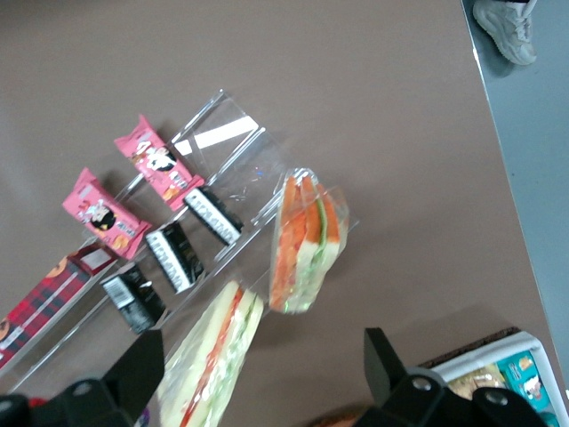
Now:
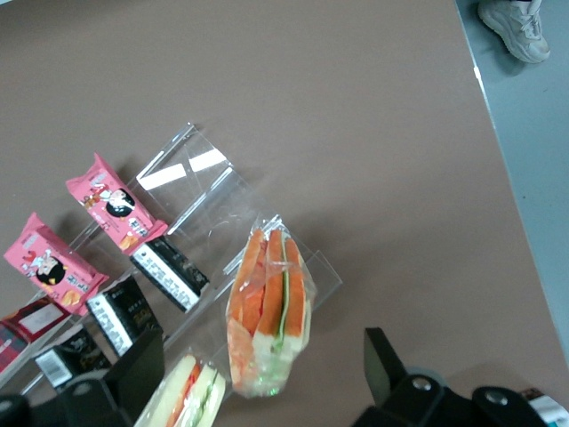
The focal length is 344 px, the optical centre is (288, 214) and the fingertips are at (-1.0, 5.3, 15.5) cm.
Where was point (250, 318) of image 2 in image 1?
[298, 232]
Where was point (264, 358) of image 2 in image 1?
[304, 270]
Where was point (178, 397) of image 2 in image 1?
[227, 311]
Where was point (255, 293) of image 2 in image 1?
[300, 215]
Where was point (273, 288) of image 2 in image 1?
[312, 214]
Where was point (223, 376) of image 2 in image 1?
[261, 298]
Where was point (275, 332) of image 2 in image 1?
[319, 240]
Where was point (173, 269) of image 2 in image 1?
[219, 211]
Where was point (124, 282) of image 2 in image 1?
[173, 224]
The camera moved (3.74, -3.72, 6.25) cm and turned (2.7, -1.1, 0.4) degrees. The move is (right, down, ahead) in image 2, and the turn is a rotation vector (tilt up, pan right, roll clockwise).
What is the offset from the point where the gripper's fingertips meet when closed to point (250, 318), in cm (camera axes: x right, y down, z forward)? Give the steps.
Same point in image 1: (298, 232)
Lens distortion: small
With the camera's turn undone = (298, 232) rotated by (-2.7, 1.1, -0.4) degrees = (305, 248)
Parallax in y = 248 - 318 = -70 px
Pixels from centre = 248 - 214 = 34 px
Depth = (focal length * move down - pixels from centre * move ahead) / parallax = (344 * (-3.72) - 34 * 6.25) / (-70) = (-1279.68 - 212.5) / (-70) = -1492.18 / (-70) = 21.3 cm
Right of the camera = (x - centre x) * depth / focal length = (250 - 288) * 21.3 / 344 = -2.4 cm
Down from the camera = (y - centre y) * depth / focal length = (318 - 214) * 21.3 / 344 = 6.4 cm
From the fingertips = (right, down, depth) - fingertips = (-2.4, 6.4, 21.3) - (-1.0, 5.3, 15.5) = (-1.4, 1.1, 5.8) cm
Between the fingers? no
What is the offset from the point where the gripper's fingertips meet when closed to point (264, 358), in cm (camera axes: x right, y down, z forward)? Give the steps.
Same point in image 1: (304, 270)
Lens distortion: small
With the camera's turn undone = (304, 270) rotated by (-2.7, 1.1, -0.4) degrees = (311, 287)
Parallax in y = 287 - 358 = -71 px
Pixels from centre = 287 - 214 = 73 px
Depth = (focal length * move down - pixels from centre * move ahead) / parallax = (344 * (-3.72) - 73 * 6.25) / (-71) = (-1279.68 - 456.25) / (-71) = -1735.93 / (-71) = 24.4 cm
Right of the camera = (x - centre x) * depth / focal length = (264 - 288) * 24.4 / 344 = -1.7 cm
Down from the camera = (y - centre y) * depth / focal length = (358 - 214) * 24.4 / 344 = 10.2 cm
From the fingertips = (right, down, depth) - fingertips = (-1.7, 10.2, 24.4) - (-1.0, 5.3, 15.5) = (-0.7, 4.9, 8.9) cm
Between the fingers? no
